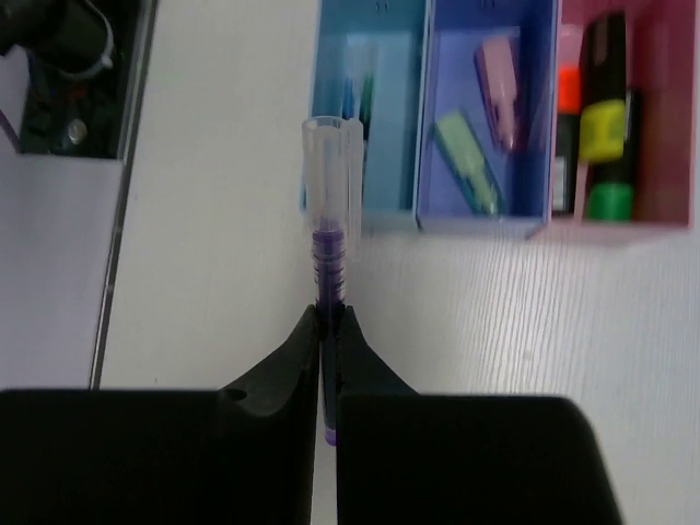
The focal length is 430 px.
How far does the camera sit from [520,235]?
294mm

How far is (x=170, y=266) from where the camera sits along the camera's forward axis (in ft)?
1.22

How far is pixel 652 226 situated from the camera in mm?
228

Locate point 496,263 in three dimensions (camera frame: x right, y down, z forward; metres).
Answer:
(0.108, -0.005, 0.317)

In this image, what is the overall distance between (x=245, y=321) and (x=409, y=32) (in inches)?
10.51

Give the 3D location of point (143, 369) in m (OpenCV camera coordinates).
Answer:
(-0.180, 0.087, 0.371)

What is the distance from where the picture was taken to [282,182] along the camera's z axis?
1.168 feet

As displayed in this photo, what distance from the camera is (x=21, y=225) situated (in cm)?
40.5

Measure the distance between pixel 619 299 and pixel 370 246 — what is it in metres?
0.18

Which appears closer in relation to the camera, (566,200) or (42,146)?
(566,200)

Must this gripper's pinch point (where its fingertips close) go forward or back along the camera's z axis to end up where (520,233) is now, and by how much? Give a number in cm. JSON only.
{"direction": "forward", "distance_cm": 13.2}

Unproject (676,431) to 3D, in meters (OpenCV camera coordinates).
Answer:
(0.220, 0.109, 0.285)

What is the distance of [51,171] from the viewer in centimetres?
40.2

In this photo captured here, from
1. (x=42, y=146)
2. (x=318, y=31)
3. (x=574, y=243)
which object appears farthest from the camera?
(x=42, y=146)

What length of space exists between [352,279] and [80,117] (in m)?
0.30

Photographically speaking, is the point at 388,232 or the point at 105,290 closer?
the point at 388,232

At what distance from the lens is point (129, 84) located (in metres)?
0.39

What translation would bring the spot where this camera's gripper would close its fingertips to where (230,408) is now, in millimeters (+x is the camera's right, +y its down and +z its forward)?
(-5, -3, -109)

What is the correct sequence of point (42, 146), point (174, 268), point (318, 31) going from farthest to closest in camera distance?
point (42, 146), point (174, 268), point (318, 31)

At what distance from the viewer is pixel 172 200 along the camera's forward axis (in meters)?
0.38

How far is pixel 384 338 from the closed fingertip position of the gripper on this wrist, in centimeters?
18.7

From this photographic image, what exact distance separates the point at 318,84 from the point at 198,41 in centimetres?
17.1

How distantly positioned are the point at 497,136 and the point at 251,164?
0.20 metres

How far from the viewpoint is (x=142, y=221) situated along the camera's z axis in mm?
381

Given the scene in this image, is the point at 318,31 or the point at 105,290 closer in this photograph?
the point at 318,31

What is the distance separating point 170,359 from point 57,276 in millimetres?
139

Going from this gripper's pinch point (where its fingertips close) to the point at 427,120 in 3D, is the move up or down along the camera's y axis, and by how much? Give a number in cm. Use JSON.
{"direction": "up", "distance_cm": 11.1}
